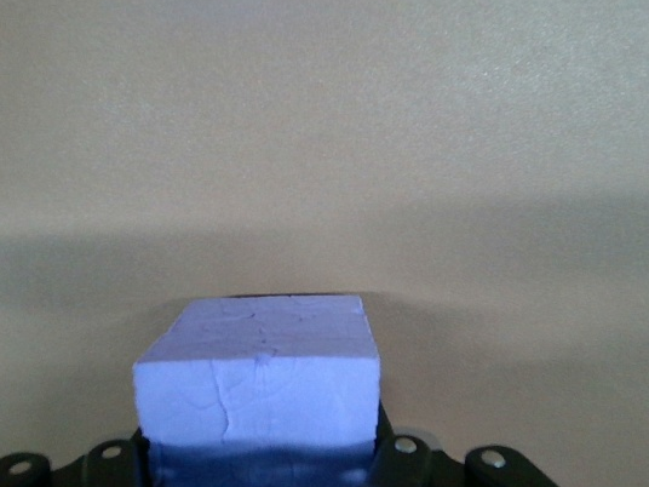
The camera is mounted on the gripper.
camera-to-point at (x=428, y=303) distance (centimeters): 18
sensor-to-purple block at (x=257, y=384) distance (centimeters): 11
camera depth of the point at (x=80, y=372) (centimeters): 19
the point at (x=63, y=19) ↔ the point at (x=171, y=273) distance (centimeters): 10
depth to the point at (x=171, y=273) (centimeters): 18
estimated depth of the point at (x=482, y=393) (centimeters): 19
camera range to the point at (x=421, y=384) (centimeters): 19
